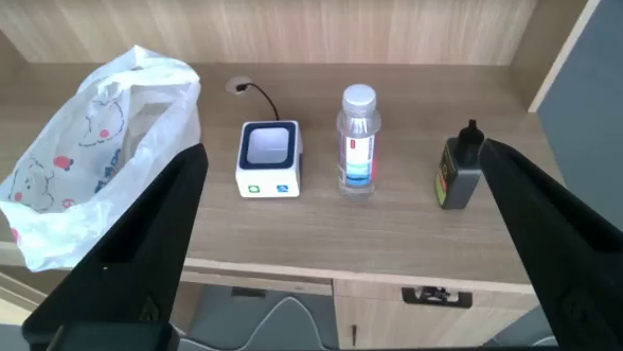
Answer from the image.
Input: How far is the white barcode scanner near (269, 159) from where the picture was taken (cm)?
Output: Roughly 51.9 centimeters.
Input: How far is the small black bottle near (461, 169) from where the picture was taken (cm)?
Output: Roughly 42.9 centimeters.
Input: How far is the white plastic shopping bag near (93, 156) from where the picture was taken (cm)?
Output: Roughly 55.0 centimeters.
